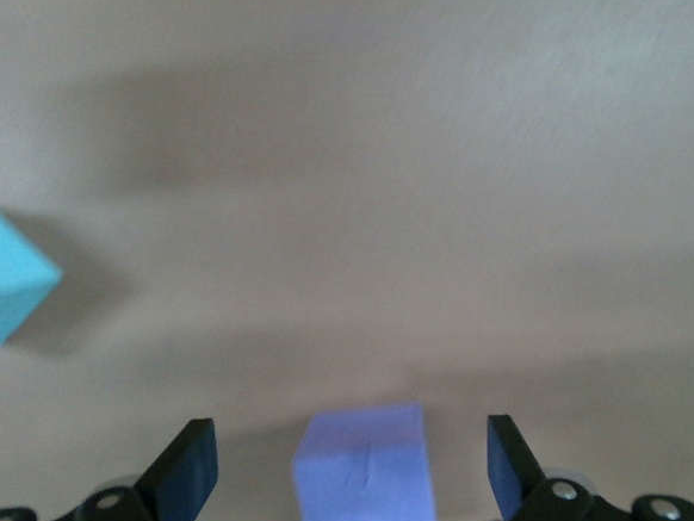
gap fingertips the light blue block at (361, 464):
55 mm
